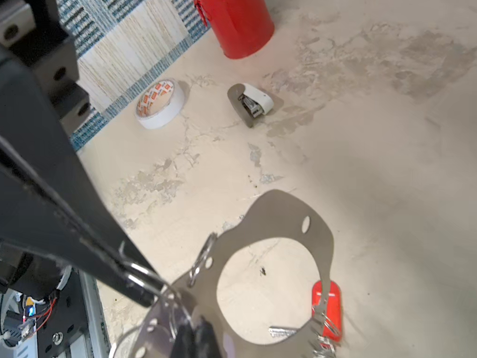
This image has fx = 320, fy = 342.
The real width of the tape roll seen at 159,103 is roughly 8.6 cm.
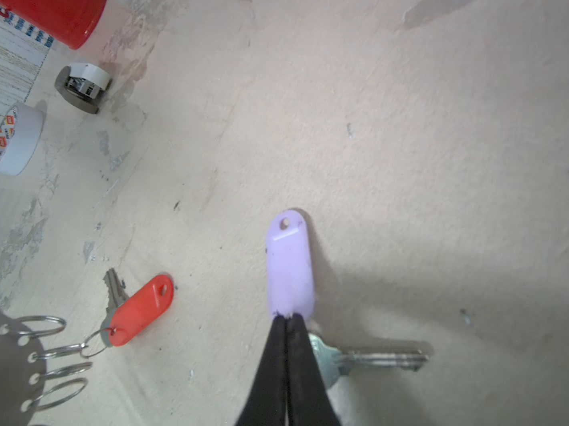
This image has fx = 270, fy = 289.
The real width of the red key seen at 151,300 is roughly 1.9 cm.
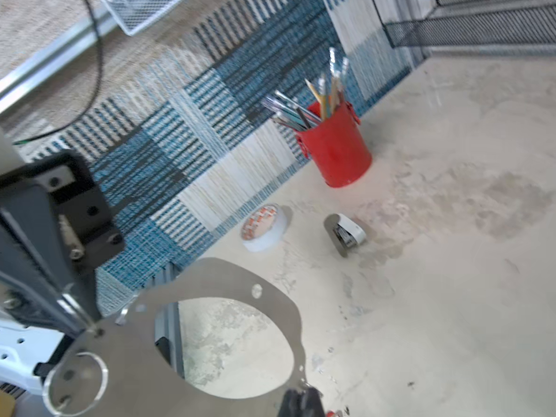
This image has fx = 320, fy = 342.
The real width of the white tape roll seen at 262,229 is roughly 8.7 cm.
